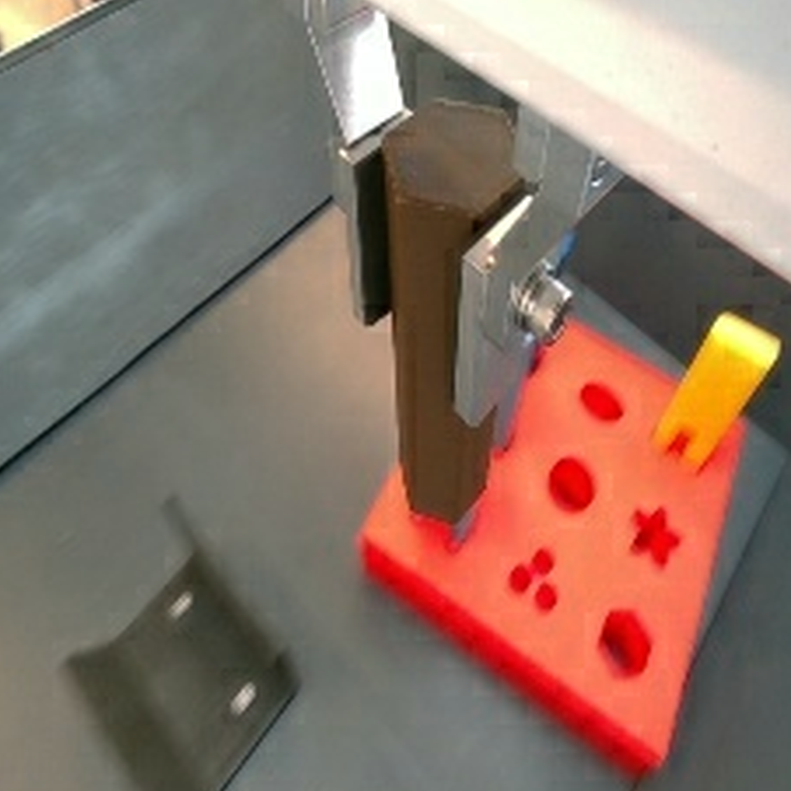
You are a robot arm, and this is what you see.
Question: On the screen, to get to the red board at 582,572, which vertical direction does the yellow peg need to take?
[a] up [b] down
Answer: [b]

Question: Which horizontal direction in the frame leads the red board at 582,572 to the yellow peg?
[a] right [b] left
Answer: [a]

